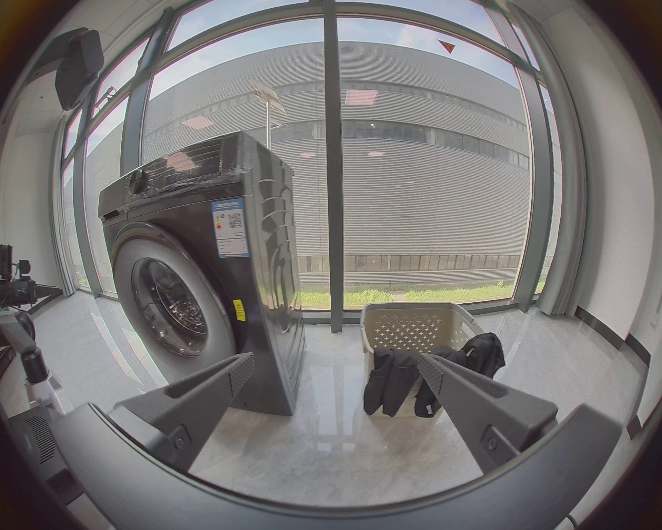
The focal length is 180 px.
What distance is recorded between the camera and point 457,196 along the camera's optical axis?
0.871 metres

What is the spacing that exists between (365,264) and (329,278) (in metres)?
0.226

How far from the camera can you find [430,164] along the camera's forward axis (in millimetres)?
823

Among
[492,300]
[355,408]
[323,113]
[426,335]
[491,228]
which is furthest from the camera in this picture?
[492,300]

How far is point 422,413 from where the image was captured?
0.388 metres

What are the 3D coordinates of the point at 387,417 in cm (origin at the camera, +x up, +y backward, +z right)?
(-54.7, -50.5, 20.1)

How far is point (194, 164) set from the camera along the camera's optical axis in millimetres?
261

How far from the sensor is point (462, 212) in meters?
0.899

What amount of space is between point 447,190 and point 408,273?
1.765 feet

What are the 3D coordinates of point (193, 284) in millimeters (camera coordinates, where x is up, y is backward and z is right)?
(-39, -304, -275)

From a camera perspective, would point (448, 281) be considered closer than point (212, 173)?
No

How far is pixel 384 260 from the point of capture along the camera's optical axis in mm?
1008

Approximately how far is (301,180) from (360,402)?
3.408ft

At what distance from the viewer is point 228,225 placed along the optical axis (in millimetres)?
303

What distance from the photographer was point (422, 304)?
61.0 cm

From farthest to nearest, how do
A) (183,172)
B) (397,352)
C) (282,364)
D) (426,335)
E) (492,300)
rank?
1. (492,300)
2. (426,335)
3. (282,364)
4. (397,352)
5. (183,172)

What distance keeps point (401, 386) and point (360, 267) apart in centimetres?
72.5

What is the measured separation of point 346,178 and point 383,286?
64.9 centimetres

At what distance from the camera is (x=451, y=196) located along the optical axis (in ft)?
2.865

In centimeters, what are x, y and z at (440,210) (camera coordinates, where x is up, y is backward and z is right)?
(30.9, -90.4, 62.1)

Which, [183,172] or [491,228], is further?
[491,228]

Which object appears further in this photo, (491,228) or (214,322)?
(491,228)

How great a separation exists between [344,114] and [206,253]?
920 mm
